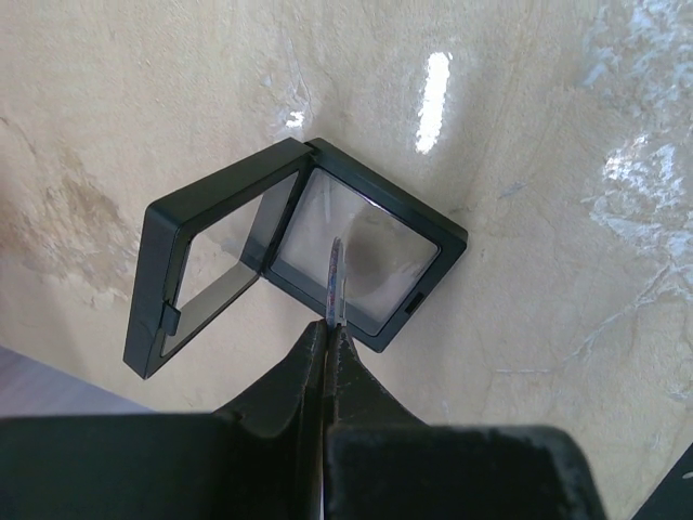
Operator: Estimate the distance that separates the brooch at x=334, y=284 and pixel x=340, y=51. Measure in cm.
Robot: About 7.9 centimeters apart.
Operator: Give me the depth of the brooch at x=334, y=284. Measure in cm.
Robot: Maybe 15.0 centimeters.
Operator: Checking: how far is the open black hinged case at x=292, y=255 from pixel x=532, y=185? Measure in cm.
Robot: They're about 10.4 centimeters apart.
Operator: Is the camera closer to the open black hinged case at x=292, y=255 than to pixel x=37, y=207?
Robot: Yes.
